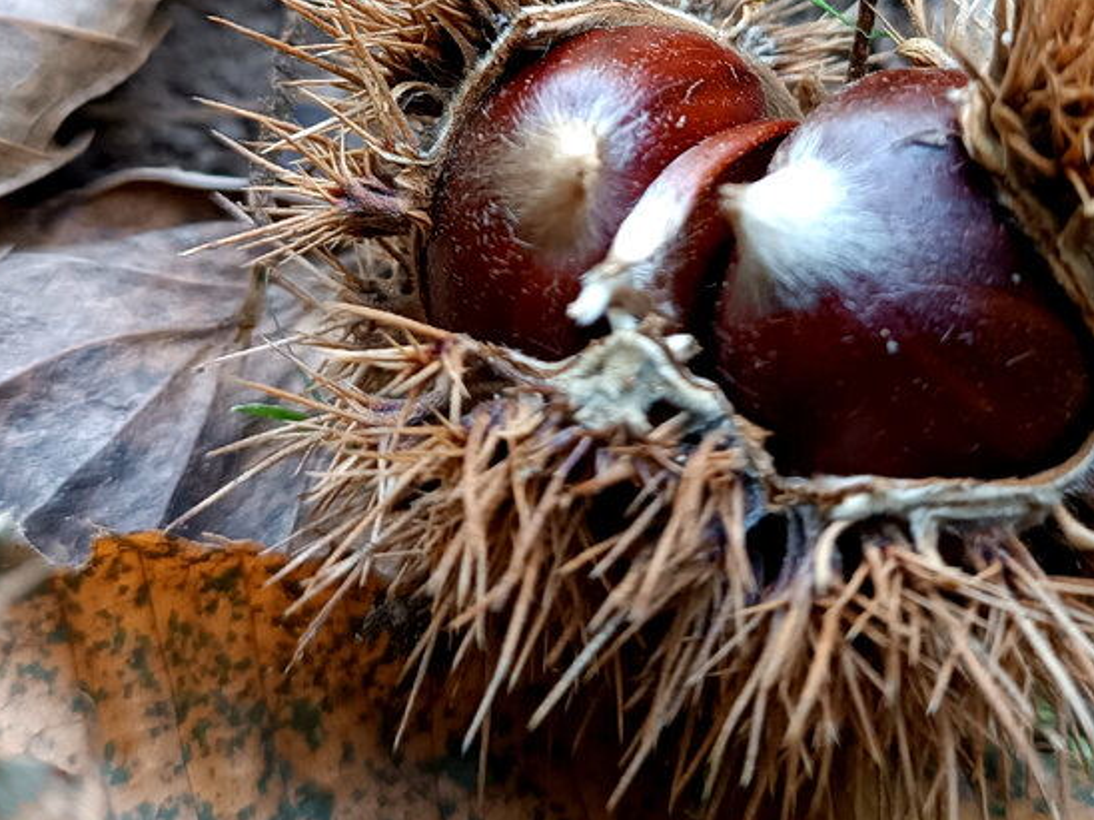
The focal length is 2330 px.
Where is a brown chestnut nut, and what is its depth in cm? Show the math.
Pixel: (897, 302)
Endpoints: (801, 124), (993, 473)
Size in the image = √((993 − 801)² + (473 − 124)²) = 398 px
Real size ≈ 2.8 cm
Distance from the camera = focal length × real size / size in the image = 2330 × 2.8 / 398 = 16.4 cm
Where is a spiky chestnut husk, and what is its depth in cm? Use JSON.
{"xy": [673, 475], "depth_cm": 16.1}
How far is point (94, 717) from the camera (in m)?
0.169
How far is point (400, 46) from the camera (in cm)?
19.2
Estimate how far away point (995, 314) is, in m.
0.164
